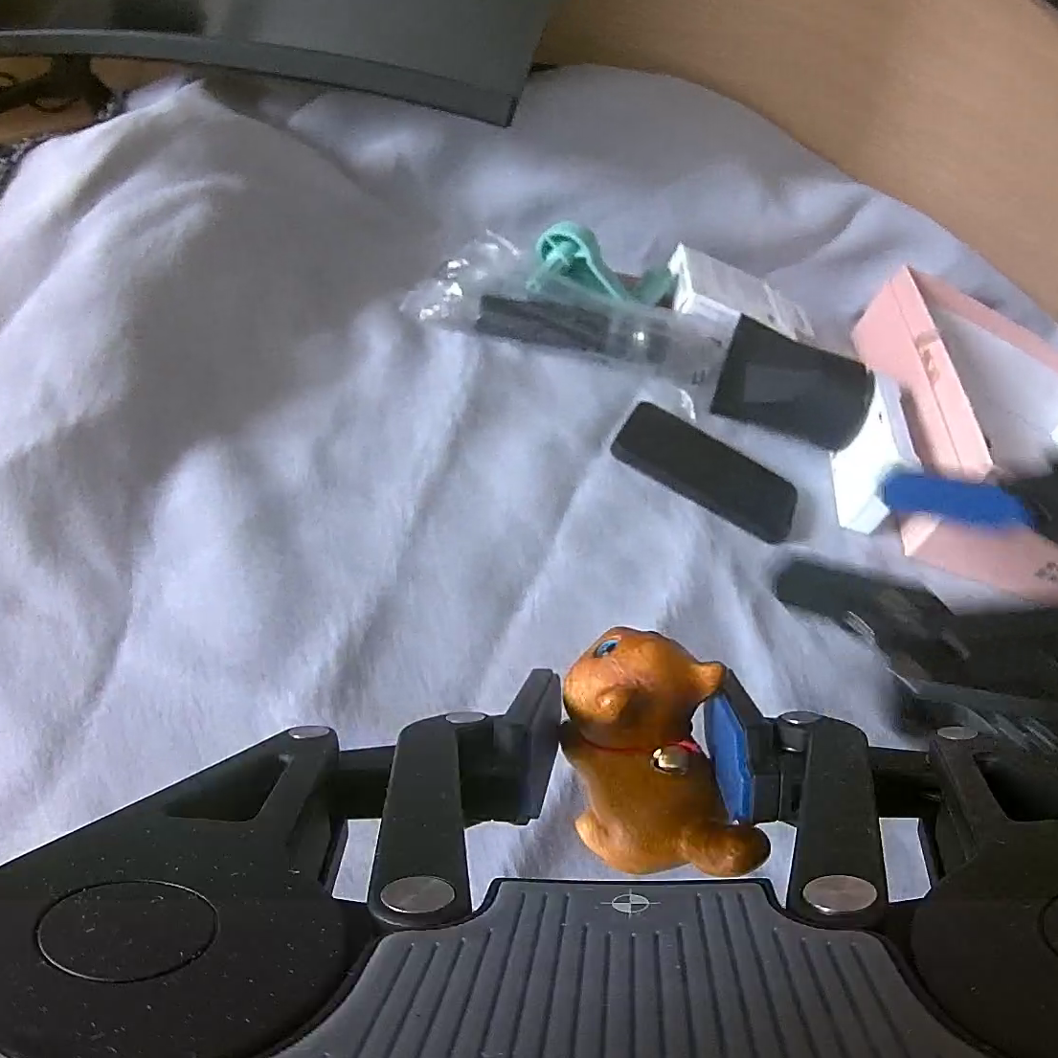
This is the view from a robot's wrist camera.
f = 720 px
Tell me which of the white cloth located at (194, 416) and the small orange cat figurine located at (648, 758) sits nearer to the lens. the small orange cat figurine
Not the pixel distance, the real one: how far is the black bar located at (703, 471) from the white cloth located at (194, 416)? ~8.2 inches
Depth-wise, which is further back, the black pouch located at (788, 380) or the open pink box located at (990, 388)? the open pink box
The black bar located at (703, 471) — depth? ~12.0 inches
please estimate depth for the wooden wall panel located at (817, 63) ~15.6 inches
